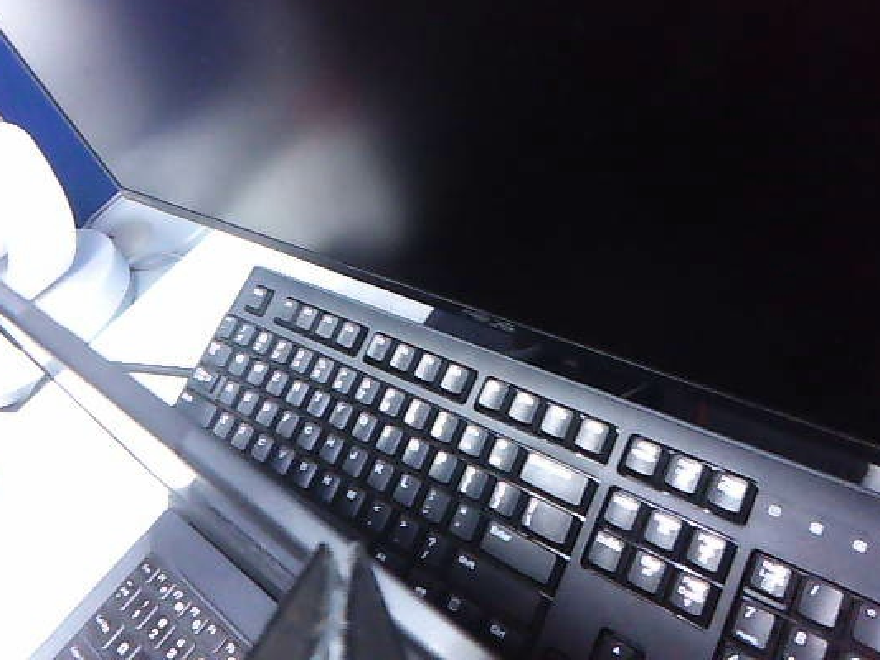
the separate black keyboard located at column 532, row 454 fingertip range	30 cm.
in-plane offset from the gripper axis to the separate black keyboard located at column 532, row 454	7 cm right, 20 cm down.
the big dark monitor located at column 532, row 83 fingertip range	15 cm.
